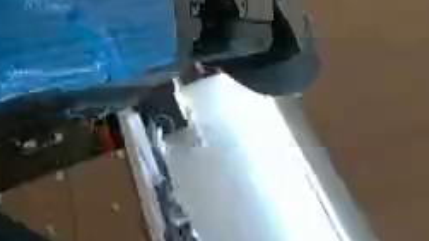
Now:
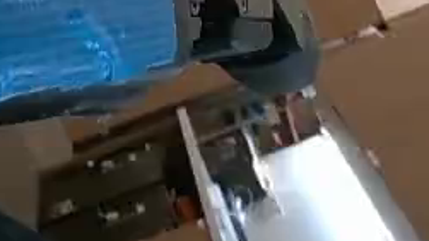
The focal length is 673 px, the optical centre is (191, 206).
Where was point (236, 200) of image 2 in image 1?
[157, 130]
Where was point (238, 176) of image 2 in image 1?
[158, 105]
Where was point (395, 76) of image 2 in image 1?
[319, 6]
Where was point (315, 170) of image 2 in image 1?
[238, 104]
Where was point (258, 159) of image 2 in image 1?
[181, 89]
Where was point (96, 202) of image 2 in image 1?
[13, 130]
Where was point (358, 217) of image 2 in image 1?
[278, 149]
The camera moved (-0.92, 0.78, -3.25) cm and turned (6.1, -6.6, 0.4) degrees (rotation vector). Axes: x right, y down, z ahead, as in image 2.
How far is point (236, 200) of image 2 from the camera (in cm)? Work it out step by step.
Match in image 1: (157, 130)
Lens distortion: small
Corrected for the turn = (157, 130) rotated by (-6.1, 6.6, -0.4) degrees = (234, 202)
Shift in x = 234 - 236 = -2 px, too small to triangulate
Depth by eye: about 305.7 cm
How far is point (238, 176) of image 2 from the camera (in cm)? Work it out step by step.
Match in image 1: (158, 105)
Lens distortion: small
Corrected for the turn = (158, 105) rotated by (-6.1, 6.6, -0.4) degrees = (235, 177)
Shift in x = 235 - 238 = -3 px, too small to triangulate
Depth by eye: about 315.7 cm
